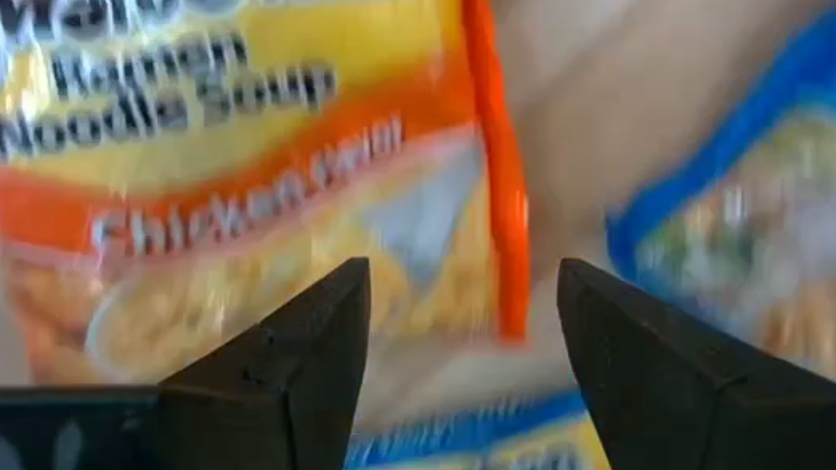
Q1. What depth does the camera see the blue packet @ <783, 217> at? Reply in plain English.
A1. From the lens, the blue packet @ <783, 217> is about 12.6 cm away.

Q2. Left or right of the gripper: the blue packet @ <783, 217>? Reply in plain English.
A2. The side of the gripper that the blue packet @ <783, 217> is on is the right.

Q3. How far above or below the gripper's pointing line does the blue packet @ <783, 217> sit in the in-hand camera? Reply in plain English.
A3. In the wrist view, the vertical jog that puts the tool tip in line with the blue packet @ <783, 217> is 0.6 cm up.

